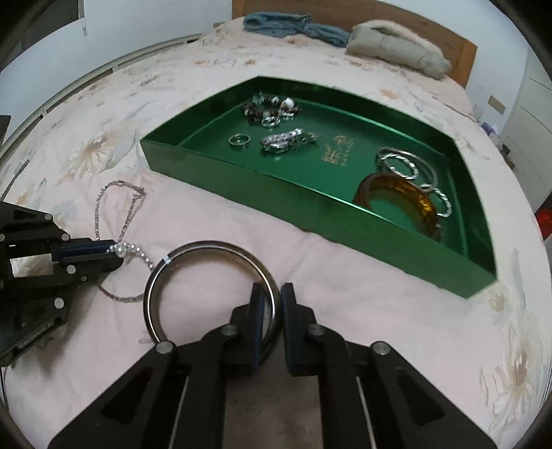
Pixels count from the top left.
### From the camera, how far is the spot at pixel [168, 360] in millimeters?
55 mm, roughly.

### From the camera's point of view, is the spot at pixel [218, 233] more than 90 mm away? Reply YES or NO.
YES

### In the actual world, the spot at pixel [261, 381] is how far from the spot at pixel [369, 319] in millimeters?
Best guess: 65 mm.

### How long would a straight line from the spot at pixel [322, 233] to the spot at pixel [218, 233] be in millimeters?
Looks like 65 mm.

### The spot at pixel [267, 161] and the spot at pixel [369, 319]: which of them is farther from the lens?
That would be the spot at pixel [267, 161].

### Let me know the depth of the spot at pixel [261, 381]. Report lengths in millimeters.
About 84 mm from the camera.

### Camera-to-spot at pixel [322, 233] range in millimeters?
The spot at pixel [322, 233] sits about 128 mm away.

### Work out how far the spot at pixel [339, 289] is from the camera's viewpoint. Report lengths in millimeters.
The spot at pixel [339, 289] sits about 111 mm away.

